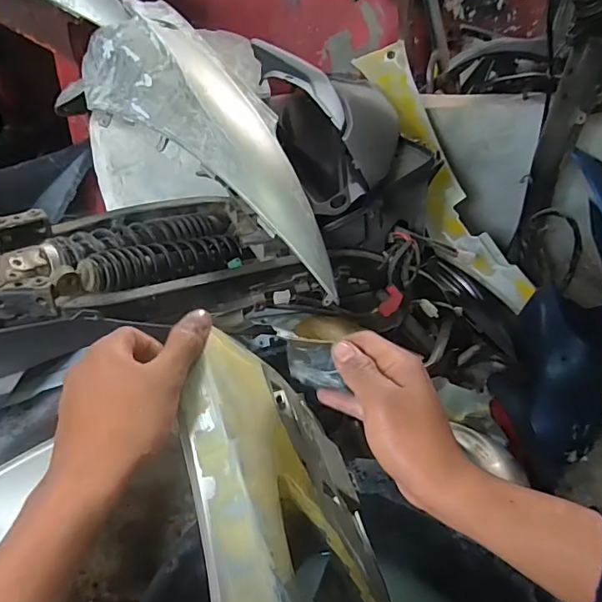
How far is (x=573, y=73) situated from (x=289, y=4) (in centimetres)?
93.6

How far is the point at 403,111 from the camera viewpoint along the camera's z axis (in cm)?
91.6

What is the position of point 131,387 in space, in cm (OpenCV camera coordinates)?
(-10.2, 5.2, 29.1)

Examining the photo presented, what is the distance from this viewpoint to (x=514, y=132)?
1023 mm

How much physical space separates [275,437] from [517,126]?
94.7 cm

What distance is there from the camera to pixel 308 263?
59.4cm

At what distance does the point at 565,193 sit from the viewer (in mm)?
1178

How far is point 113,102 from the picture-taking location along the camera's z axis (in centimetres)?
70.1

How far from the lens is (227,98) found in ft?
2.143

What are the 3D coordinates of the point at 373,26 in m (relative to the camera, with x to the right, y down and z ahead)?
(0.233, -0.879, 1.502)

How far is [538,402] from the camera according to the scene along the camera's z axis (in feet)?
2.605

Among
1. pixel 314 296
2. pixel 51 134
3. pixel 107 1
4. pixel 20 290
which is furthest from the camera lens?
pixel 51 134

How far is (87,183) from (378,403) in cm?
97.1

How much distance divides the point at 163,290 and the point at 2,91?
3.125ft

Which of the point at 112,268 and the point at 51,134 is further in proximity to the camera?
the point at 51,134

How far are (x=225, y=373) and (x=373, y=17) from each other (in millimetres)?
1519

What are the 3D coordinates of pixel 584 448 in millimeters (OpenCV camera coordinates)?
(478, 247, 797)

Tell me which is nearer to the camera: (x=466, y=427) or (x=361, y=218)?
(x=361, y=218)

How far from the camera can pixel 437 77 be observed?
127.7cm

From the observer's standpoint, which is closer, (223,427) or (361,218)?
(223,427)

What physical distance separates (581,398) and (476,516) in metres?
0.644

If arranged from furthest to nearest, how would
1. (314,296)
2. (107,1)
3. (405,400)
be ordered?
1. (107,1)
2. (314,296)
3. (405,400)

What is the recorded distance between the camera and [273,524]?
0.329 metres
